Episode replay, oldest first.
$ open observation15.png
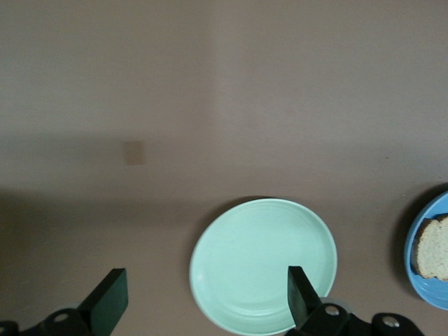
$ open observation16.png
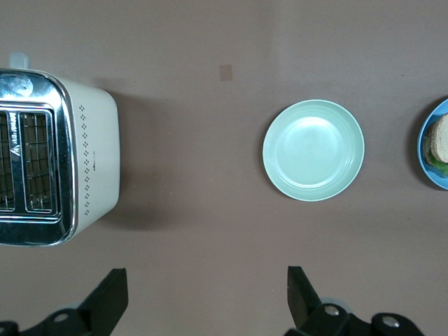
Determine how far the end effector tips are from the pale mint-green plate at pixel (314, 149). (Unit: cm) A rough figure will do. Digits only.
43
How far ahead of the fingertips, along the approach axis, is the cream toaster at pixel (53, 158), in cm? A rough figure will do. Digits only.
21
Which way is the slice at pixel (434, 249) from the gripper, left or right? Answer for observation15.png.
right
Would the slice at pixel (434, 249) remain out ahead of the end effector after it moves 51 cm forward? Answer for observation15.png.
nope
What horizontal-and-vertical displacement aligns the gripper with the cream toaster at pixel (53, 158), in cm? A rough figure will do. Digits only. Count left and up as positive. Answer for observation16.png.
(23, 6)
